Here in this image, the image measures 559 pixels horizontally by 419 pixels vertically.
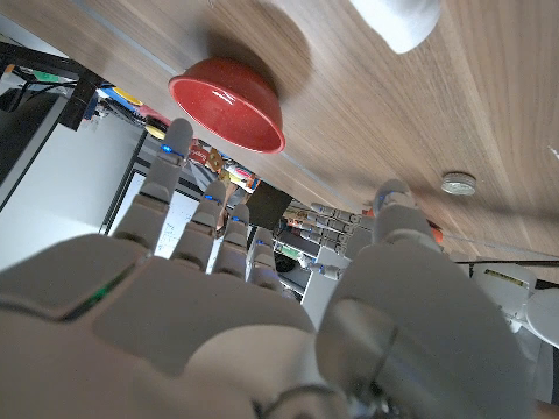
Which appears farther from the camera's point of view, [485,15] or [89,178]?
[89,178]

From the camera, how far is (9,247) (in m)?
1.766

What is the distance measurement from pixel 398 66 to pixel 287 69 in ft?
0.386

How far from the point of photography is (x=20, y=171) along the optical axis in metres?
0.631

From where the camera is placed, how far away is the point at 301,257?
7.650 feet

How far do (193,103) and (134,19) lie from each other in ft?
0.348

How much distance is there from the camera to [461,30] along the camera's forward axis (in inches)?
7.14

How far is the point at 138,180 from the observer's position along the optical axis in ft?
6.307

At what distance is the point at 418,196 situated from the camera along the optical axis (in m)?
0.470

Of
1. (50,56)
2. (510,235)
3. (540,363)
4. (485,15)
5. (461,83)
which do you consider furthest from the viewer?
(540,363)

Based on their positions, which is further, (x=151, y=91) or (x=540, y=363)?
(x=540, y=363)

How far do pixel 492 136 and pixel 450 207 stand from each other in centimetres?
23.0

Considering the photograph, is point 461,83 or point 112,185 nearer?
point 461,83

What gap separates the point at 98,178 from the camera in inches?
78.59

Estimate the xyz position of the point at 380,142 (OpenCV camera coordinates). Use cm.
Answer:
(13.7, -8.4, 35.4)

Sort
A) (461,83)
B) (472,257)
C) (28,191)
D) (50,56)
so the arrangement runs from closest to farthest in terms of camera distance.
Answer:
(461,83), (50,56), (472,257), (28,191)

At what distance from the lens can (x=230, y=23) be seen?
26.1 cm

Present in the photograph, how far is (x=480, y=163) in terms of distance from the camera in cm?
31.0

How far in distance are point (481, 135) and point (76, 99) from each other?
75.0cm

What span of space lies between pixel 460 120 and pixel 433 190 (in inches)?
7.45

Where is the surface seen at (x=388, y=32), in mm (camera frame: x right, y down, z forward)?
(69, -104, 167)

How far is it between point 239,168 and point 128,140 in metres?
1.529

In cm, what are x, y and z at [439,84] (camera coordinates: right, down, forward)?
(13.9, -10.0, 22.9)
